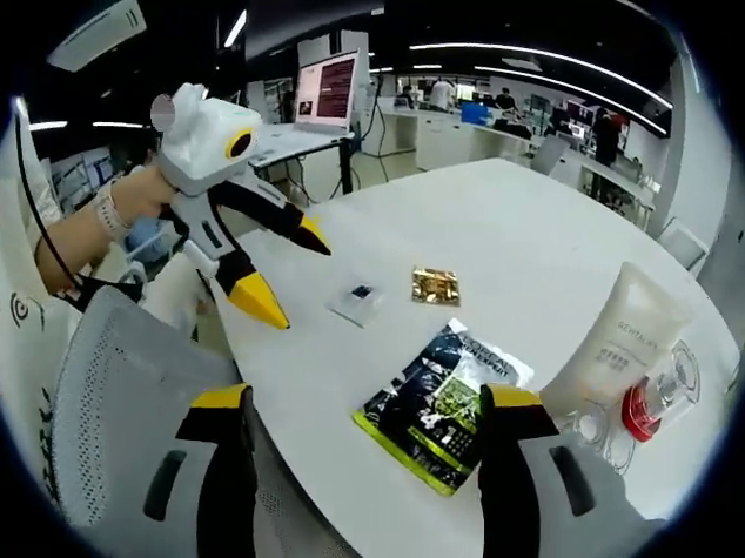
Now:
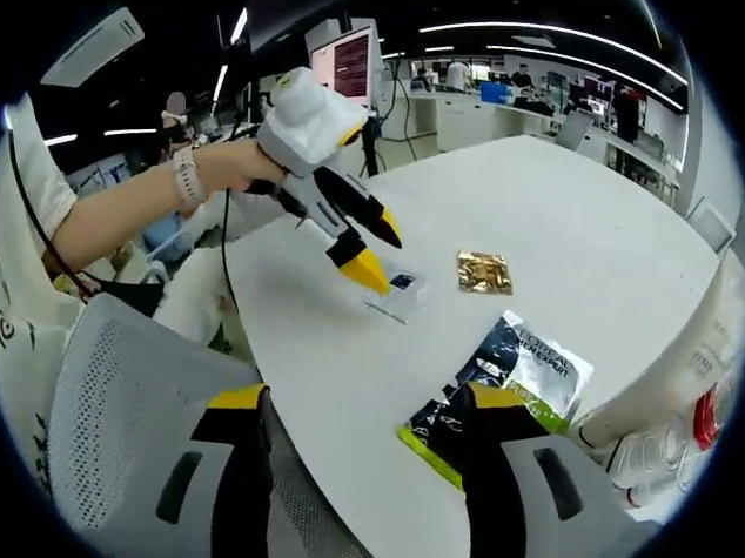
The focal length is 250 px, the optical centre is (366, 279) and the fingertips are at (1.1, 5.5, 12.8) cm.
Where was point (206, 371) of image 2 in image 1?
[189, 361]
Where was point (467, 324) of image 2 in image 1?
[416, 329]
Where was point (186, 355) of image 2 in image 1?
[175, 345]
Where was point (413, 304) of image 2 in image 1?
[370, 311]
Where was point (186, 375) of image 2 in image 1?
[172, 364]
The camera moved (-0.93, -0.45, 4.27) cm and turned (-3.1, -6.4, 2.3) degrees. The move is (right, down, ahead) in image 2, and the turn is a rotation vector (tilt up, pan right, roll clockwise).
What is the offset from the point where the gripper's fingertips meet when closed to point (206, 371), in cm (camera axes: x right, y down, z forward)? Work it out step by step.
Same point in image 1: (189, 361)
Lens distortion: too large to triangulate
Depth ≈ 17.7 cm
Right of the camera ≈ -14.3 cm
Down from the camera ≈ 8.2 cm
Offset = (right, down, depth) - fingertips = (-14.3, 8.2, 17.7) - (1.1, 5.5, 12.8) = (-15.4, 2.7, 4.9) cm
Between the fingers? no
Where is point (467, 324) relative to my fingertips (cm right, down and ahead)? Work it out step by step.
Same point in image 1: (416, 329)
Lens distortion: too large to triangulate
Depth ≈ 22.5 cm
Right of the camera ≈ 9.7 cm
Down from the camera ≈ 4.4 cm
Offset = (right, down, depth) - fingertips = (9.7, 4.4, 22.5) - (1.1, 5.5, 12.8) = (8.6, -1.1, 9.7) cm
Between the fingers? no
